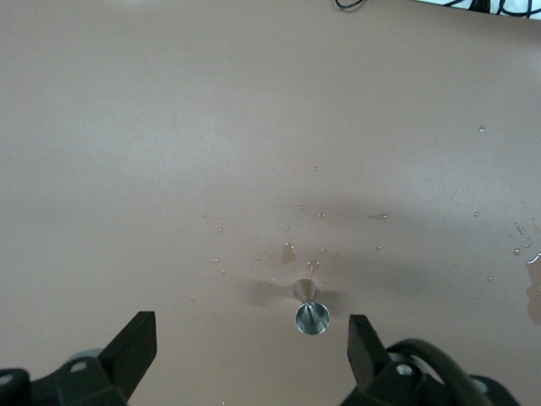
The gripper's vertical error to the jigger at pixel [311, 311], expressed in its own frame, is 11.6 cm down.
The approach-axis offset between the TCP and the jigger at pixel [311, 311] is 29.8 cm.
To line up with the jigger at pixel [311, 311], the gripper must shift right.
